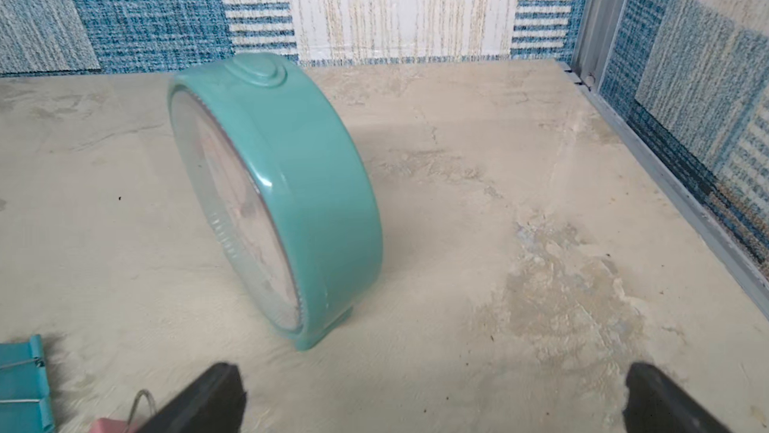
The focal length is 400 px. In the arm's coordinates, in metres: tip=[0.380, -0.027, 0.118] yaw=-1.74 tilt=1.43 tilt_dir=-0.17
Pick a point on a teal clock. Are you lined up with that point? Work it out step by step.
Teal clock: pixel (301, 204)
Where the gripper would land, going straight down: below the image
Gap right in the image ≈ -0.049 m
Gap up in the image ≈ 0.060 m
Image right, in the arm's axes = (cos(yaw), sin(yaw)) = (cos(-1.74), sin(-1.74)) = (-0.168, -0.986)
Image up, in the arm's axes = (-sin(yaw), cos(yaw)) = (0.986, -0.168)
Move = gap right × image right + gap up × image up = -0.049 × (-0.168, -0.986) + 0.060 × (0.986, -0.168) = (0.067, 0.038) m
Target = tip + move = (0.380, -0.027) + (0.067, 0.038) = (0.447, 0.011) m
Distance to move = √(0.067² + 0.038²) = 0.077 m
Lined up (within 0.02 m)? 0.077 ≥ 0.02, so no
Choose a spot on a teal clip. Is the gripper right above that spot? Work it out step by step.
Teal clip: pixel (7, 401)
Where the gripper would land, going straight down: below the image
Gap right in the image ≈ -0.185 m
Gap up in the image ≈ 0.037 m
Image right, in the arm's axes = (cos(yaw), sin(yaw)) = (cos(-1.74), sin(-1.74)) = (-0.168, -0.986)
Image up, in the arm's axes = (-sin(yaw), cos(yaw)) = (0.986, -0.168)
Move = gap right × image right + gap up × image up = -0.185 × (-0.168, -0.986) + 0.037 × (0.986, -0.168) = (0.068, 0.176) m
Target = tip + move = (0.380, -0.027) + (0.068, 0.176) = (0.448, 0.149) m
Distance to move = √(0.068² + 0.176²) = 0.189 m
Lined up (within 0.02 m)? 0.189 ≥ 0.02, so no
